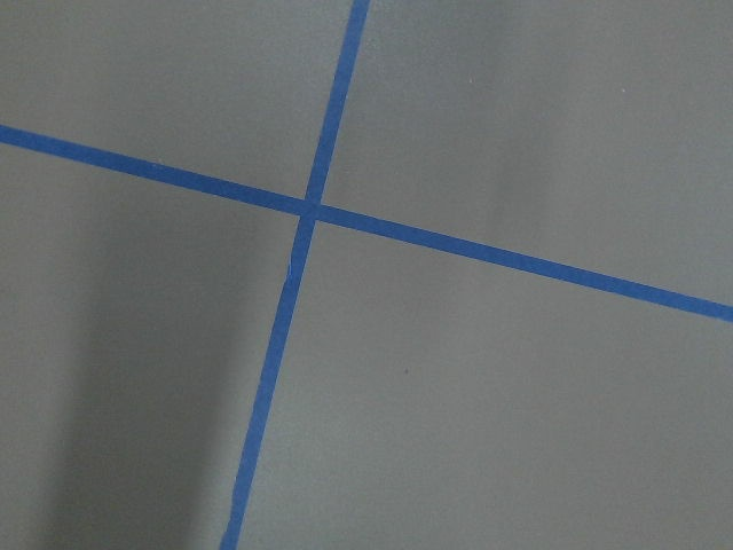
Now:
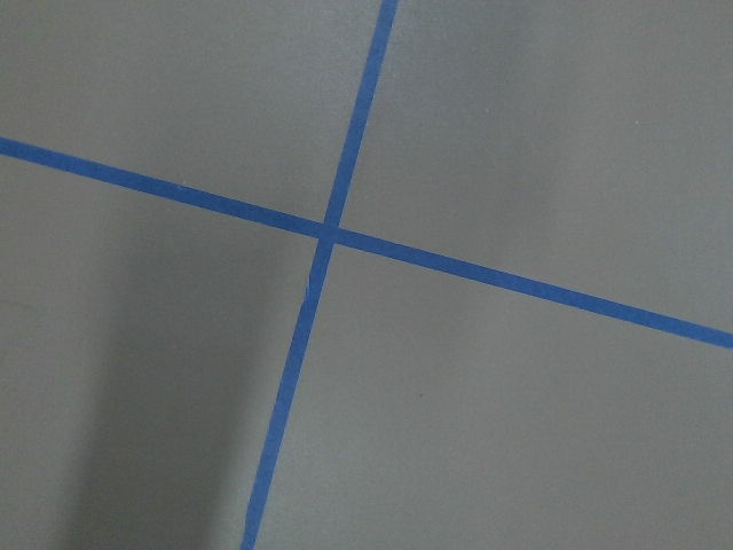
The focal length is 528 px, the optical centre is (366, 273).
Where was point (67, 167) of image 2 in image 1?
[38, 146]
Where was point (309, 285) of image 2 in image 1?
[291, 263]
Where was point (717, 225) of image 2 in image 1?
[705, 195]
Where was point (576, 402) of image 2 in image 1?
[563, 376]
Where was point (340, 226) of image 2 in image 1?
[322, 202]
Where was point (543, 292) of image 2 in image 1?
[529, 266]
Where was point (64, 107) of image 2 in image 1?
[33, 83]
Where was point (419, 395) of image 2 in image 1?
[405, 372]
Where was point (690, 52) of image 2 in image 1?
[678, 17]
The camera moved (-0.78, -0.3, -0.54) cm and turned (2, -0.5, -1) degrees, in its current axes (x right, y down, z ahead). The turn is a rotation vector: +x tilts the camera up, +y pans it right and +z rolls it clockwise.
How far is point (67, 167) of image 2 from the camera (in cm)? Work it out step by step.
In image 1: (38, 146)
Lens distortion: small
With the camera's turn undone = (38, 146) rotated by (-2, 0.5, 1) degrees = (49, 160)
Shift in x = 49 - 67 = -18 px
Pixels from centre = 49 - 366 = -317 px
Depth = (focal length * move right - pixels from centre * move ahead) / shift = (528 * (-0.78) - (-317) * (-0.54)) / (-18) = (-411.84 - 171.18) / (-18) = -583.02 / (-18) = 32.4 cm
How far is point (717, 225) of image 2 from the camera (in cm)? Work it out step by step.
In image 1: (705, 195)
Lens distortion: small
With the camera's turn undone = (705, 195) rotated by (-2, 0.5, 1) degrees = (711, 219)
Shift in x = 711 - 717 = -6 px, too small to triangulate
Estimated depth ~ 35.9 cm
